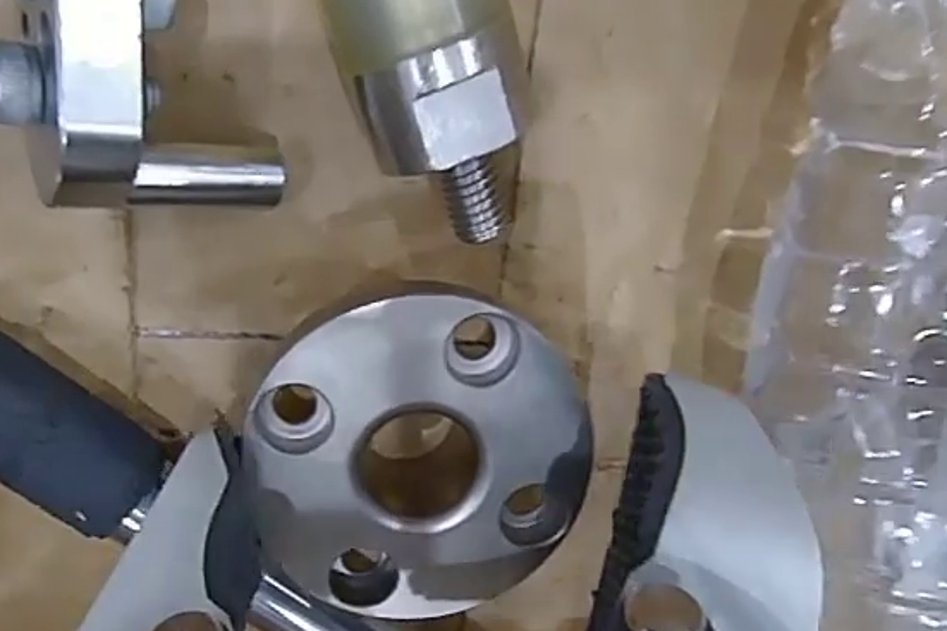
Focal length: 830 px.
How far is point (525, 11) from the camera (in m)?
0.121
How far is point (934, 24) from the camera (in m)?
0.101
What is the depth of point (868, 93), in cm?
10.7
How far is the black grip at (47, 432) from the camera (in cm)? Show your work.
Real size ≈ 1.8 cm
Edge pixels: (11, 489), (79, 383)
Size in the image = √((79 - 11)² + (489 - 383)²) = 126 px
Distance from the camera = focal length × real size / size in the image = 830 × 1.8 / 126 = 11.9 cm
